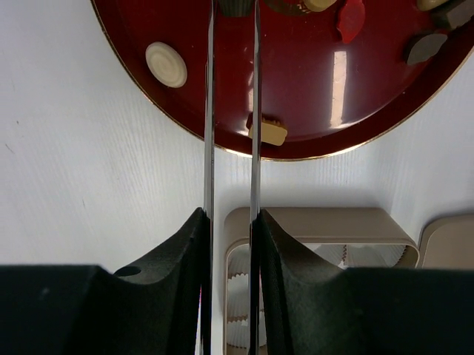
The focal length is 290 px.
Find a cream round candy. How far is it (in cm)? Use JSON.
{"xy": [167, 66], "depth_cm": 22.9}
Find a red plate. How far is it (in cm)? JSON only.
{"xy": [338, 94], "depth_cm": 25.6}
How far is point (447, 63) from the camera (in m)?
0.234
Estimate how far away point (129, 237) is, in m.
0.316
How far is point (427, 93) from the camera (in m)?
0.241
